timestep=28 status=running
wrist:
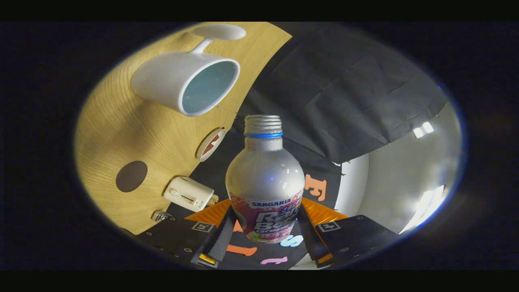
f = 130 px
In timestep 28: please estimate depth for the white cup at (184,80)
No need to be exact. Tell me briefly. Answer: Roughly 7 centimeters.
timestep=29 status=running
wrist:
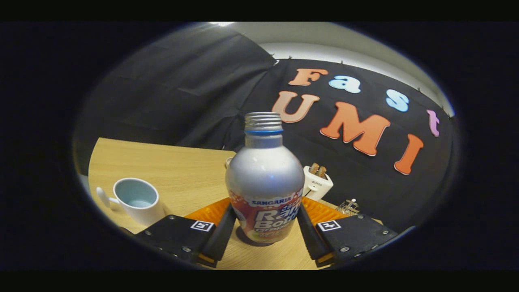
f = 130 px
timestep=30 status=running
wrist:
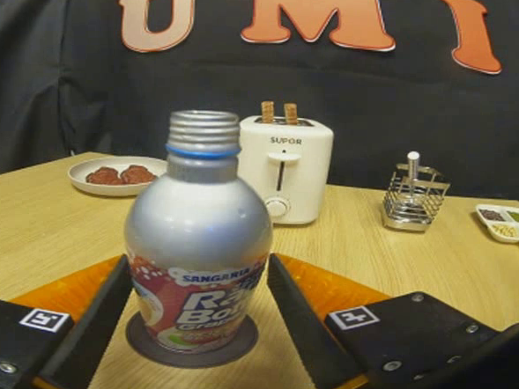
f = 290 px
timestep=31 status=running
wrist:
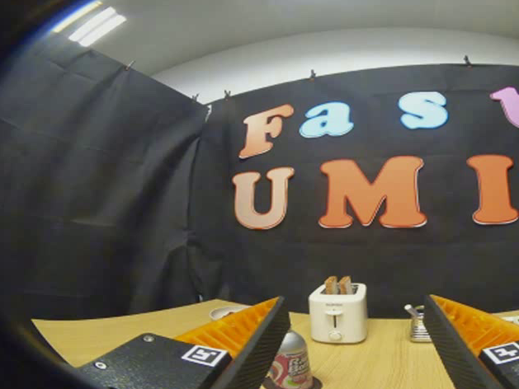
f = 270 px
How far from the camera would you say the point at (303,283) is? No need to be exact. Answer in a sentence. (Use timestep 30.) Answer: The point at (303,283) sits about 13 centimeters away.
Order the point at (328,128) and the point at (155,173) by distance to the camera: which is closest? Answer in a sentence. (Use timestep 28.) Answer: The point at (155,173) is in front.
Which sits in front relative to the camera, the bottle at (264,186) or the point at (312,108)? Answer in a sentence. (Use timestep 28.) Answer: The bottle at (264,186) is nearer the lens.
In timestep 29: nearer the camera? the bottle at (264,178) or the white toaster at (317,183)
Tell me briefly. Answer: Looks like the bottle.
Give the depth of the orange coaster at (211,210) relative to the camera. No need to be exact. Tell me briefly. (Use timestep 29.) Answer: Around 11 centimeters.
